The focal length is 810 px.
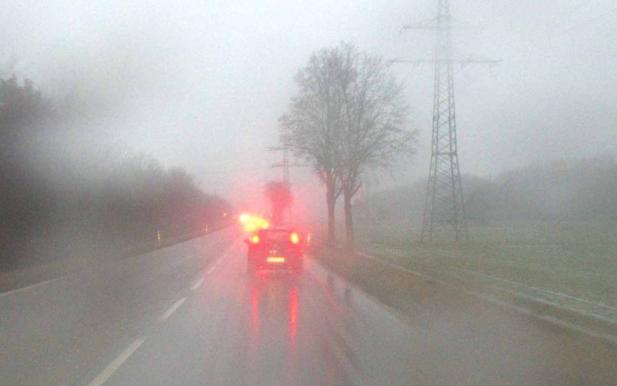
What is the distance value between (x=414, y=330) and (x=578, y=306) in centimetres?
2180

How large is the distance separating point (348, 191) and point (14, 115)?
61.5ft

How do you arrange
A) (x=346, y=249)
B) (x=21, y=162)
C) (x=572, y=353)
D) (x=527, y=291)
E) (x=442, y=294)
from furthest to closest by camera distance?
(x=346, y=249), (x=527, y=291), (x=21, y=162), (x=442, y=294), (x=572, y=353)

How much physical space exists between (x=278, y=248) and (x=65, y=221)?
80.4 ft

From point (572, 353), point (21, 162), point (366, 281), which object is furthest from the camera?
point (21, 162)

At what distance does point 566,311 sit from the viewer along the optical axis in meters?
27.7

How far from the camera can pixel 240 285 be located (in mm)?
22919

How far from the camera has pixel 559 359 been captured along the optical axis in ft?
30.2

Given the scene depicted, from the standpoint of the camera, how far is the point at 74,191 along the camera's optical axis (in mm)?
46134

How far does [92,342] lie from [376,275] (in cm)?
1317

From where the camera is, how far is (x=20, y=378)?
306 inches

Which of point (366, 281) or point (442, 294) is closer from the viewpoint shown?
point (442, 294)

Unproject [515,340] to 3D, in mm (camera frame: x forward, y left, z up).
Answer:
(11033, -2800, -1903)

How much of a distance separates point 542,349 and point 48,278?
1508 centimetres

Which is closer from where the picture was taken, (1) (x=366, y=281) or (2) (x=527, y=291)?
(1) (x=366, y=281)

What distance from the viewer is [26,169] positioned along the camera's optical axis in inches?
1371

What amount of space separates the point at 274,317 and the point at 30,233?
1577 cm

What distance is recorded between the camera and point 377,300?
674 inches

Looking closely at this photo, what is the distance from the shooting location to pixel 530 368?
8.85 meters

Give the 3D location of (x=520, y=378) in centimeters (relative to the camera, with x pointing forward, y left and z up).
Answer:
(866, -225, -188)

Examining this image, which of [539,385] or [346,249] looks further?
[346,249]

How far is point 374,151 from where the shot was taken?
44554 millimetres

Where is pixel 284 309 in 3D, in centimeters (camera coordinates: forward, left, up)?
(2288, 68, -314)
